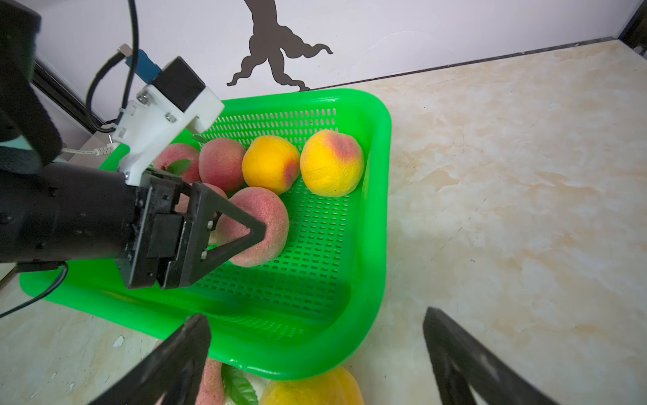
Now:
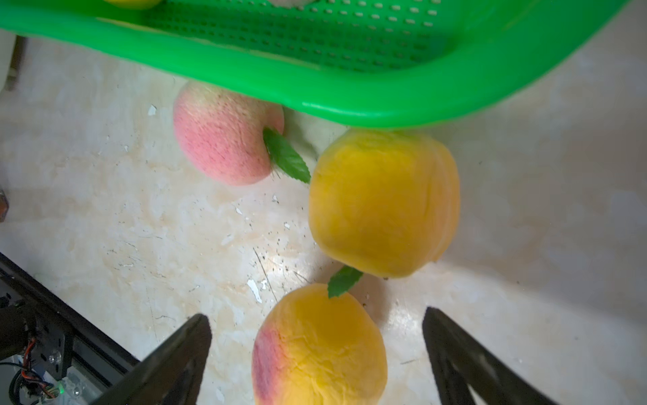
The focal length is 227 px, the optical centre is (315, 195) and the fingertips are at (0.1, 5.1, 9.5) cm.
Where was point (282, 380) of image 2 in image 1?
out of view
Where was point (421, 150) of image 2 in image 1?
[324, 384]
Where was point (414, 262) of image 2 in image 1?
out of view
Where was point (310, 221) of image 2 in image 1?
out of view
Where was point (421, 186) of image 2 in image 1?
out of view
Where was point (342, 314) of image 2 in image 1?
out of view
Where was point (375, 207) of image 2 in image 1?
out of view
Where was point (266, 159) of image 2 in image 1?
[221, 393]
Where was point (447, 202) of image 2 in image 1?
out of view
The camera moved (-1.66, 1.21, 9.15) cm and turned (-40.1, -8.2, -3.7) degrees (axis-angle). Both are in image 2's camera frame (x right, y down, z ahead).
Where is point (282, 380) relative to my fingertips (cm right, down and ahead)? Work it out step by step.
Same point in image 1: out of view, so can't triangulate
Depth by eye ≈ 11.1 cm
Right of the camera ≈ -1.6 cm
Down from the camera ≈ 8.5 cm
From the fingertips = (right, down, depth) - fingertips = (-1.6, 8.5, 11.1) - (0.1, 5.1, 9.5) = (-1.7, 3.4, 1.6) cm
Between the fingers? no
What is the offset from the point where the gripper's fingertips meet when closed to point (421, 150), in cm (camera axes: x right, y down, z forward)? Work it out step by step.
Same point in image 1: (324, 384)
Lens distortion: small
Corrected for the turn = (324, 384) rotated by (40.1, 8.2, 3.7) degrees = (347, 196)
Shift in x = 347 - 421 = -74 px
Pixels from centre = 347 - 315 = 32 px
Depth = (focal length × move right - pixels from centre × move ahead) / shift = (227 × (-1.66) - 32 × 9.15) / (-74) = (-376.82 - 292.8) / (-74) = -669.62 / (-74) = 9.0 cm
Right of the camera = (x - centre x) × depth / focal length = (421 - 315) × 9.0 / 227 = 4.2 cm
Down from the camera = (y - centre y) × depth / focal length = (150 - 195) × 9.0 / 227 = -1.8 cm
From the fingertips = (right, down, depth) - fingertips = (4.2, -1.8, 9.0) - (0.1, 5.1, 9.5) = (4.1, -6.9, -0.5) cm
Between the fingers? no
